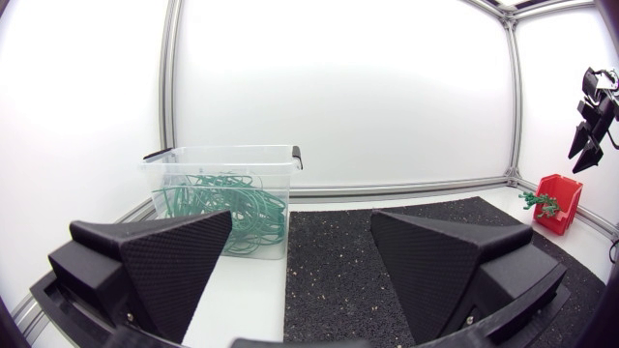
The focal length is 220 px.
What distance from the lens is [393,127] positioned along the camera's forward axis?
622 millimetres

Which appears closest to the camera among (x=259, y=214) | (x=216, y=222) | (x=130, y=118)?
(x=216, y=222)

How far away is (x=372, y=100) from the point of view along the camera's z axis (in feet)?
1.987

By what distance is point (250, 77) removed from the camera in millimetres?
587

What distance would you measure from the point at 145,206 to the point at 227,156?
0.860ft

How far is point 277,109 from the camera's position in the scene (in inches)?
23.89

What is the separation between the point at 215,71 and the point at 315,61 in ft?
0.971

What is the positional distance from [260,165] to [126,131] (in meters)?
0.383

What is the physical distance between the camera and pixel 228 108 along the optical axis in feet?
1.976

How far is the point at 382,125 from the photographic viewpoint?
0.621 metres

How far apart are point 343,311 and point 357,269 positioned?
0.301 ft

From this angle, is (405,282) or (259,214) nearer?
(405,282)

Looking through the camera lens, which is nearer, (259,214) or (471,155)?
(259,214)

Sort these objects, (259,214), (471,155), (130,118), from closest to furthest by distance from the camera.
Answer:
1. (259,214)
2. (130,118)
3. (471,155)

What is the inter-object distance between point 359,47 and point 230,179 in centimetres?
52.4

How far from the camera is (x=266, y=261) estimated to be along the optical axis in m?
0.345

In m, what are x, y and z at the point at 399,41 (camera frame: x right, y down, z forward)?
(0.313, -0.366, 0.569)

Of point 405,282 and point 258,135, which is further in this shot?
point 258,135

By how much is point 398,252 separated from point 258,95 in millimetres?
583

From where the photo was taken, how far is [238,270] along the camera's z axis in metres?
0.315

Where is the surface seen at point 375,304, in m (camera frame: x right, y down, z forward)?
(0.098, 0.191, 0.227)

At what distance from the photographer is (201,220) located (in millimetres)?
84

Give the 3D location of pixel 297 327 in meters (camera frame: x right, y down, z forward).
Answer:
(-0.003, 0.196, 0.198)
